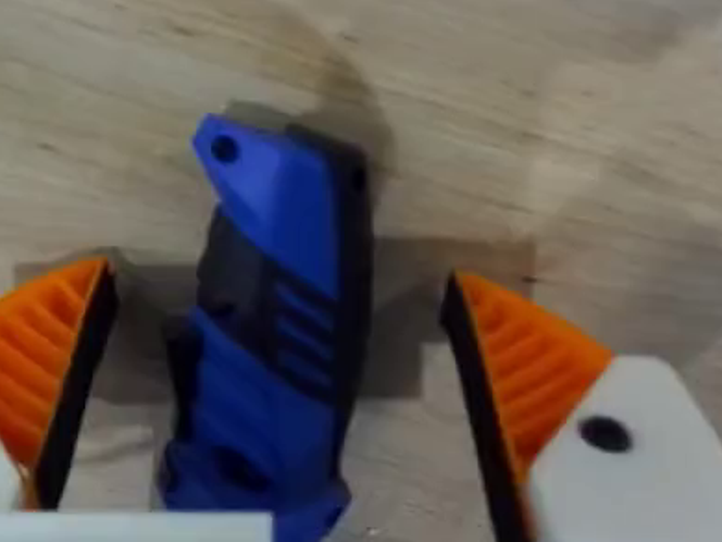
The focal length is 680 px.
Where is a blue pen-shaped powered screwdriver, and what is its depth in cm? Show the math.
Position in the image: (274, 343)
Edge pixels: (178, 350), (362, 369)
Size in pixels = sqrt((362 - 178)^2 + (369 - 350)^2) = 185 px
Real size ≈ 5.0 cm
Depth = focal length * real size / size in pixels = 680 * 5.0 / 185 = 18.4 cm
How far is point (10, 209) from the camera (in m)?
0.20
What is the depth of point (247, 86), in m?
0.19
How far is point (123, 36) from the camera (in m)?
0.19
